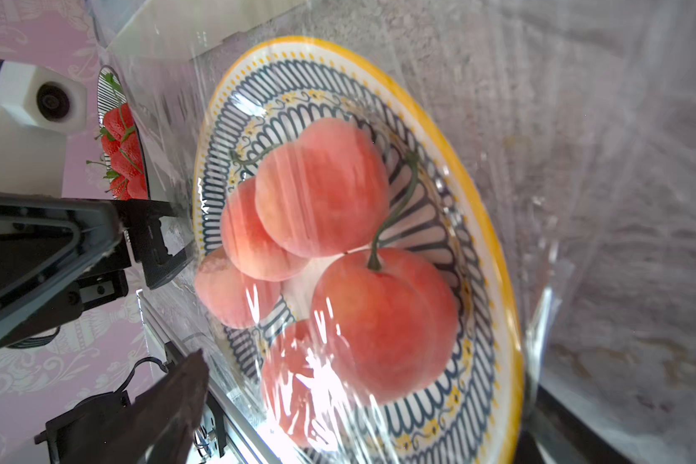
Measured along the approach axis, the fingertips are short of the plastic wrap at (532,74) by 3.3cm.
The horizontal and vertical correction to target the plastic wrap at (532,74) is 5.8cm to the right and 8.3cm up.
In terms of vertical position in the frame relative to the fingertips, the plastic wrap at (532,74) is further up.
